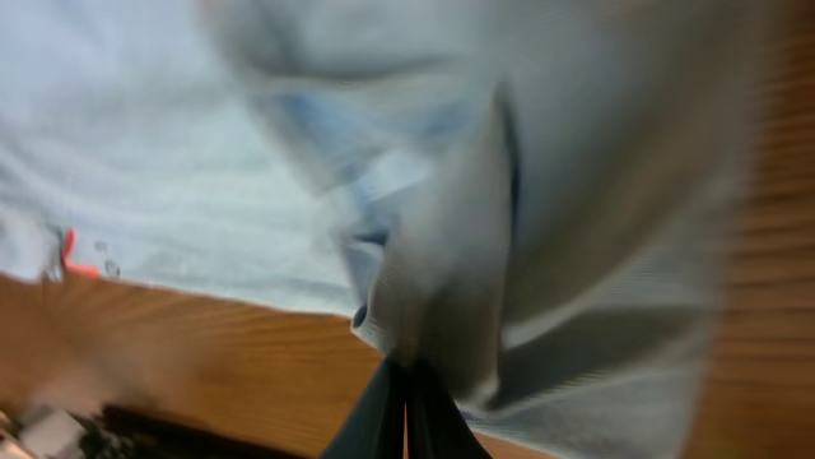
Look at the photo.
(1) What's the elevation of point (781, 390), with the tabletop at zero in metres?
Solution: 0.000
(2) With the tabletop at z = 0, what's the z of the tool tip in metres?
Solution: 0.063
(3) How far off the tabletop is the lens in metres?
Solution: 0.114
